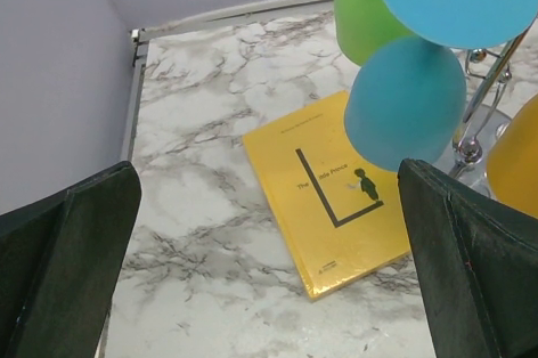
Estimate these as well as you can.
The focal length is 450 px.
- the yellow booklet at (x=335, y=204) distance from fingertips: 0.366 m
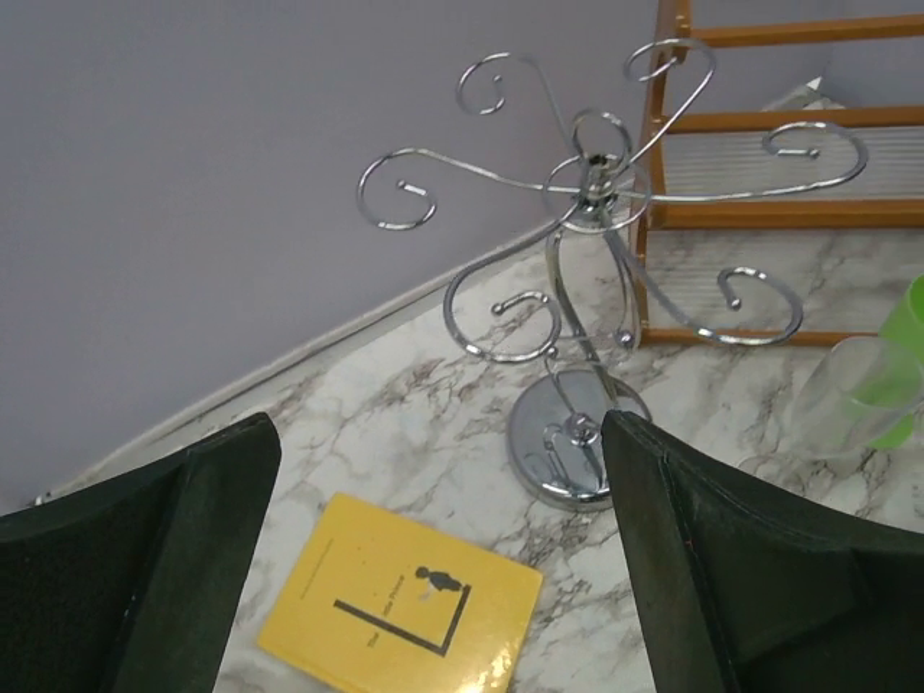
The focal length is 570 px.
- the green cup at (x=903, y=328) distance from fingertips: 0.435 m
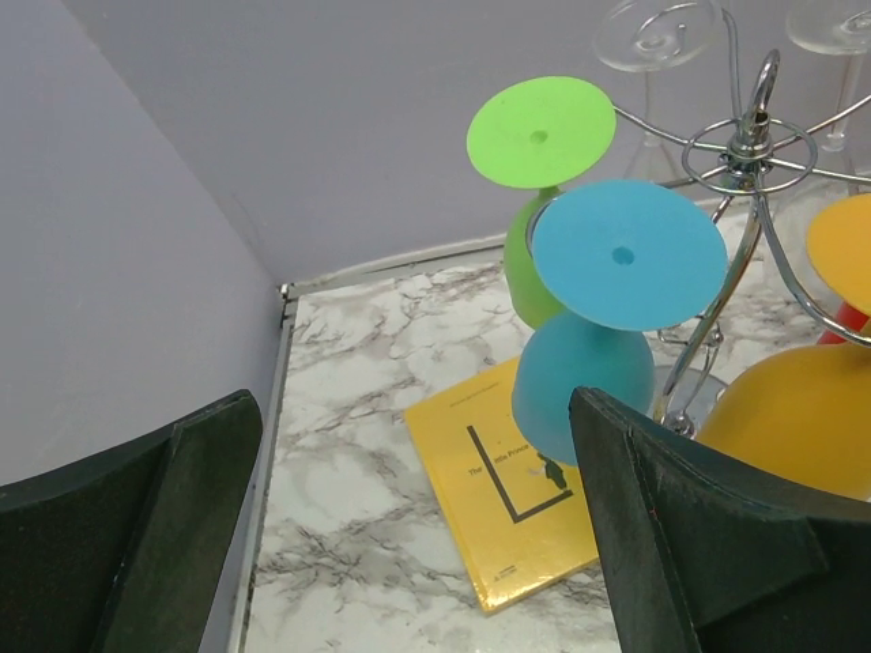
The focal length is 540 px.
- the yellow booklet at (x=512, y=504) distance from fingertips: 0.374 m
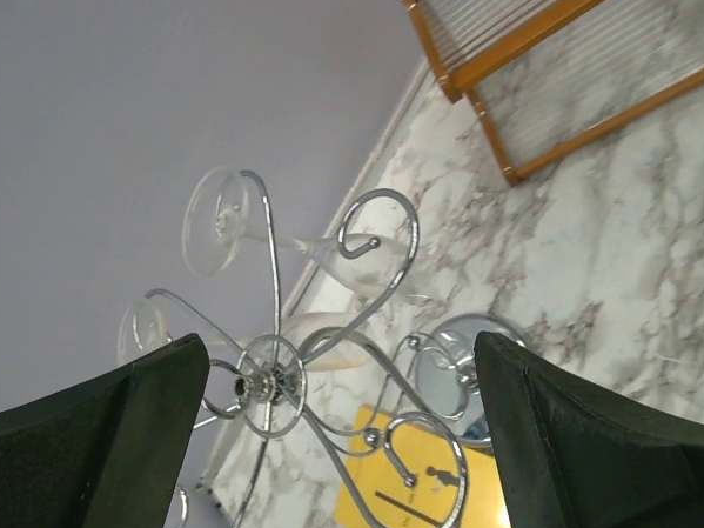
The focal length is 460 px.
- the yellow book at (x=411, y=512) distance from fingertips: 0.446 m
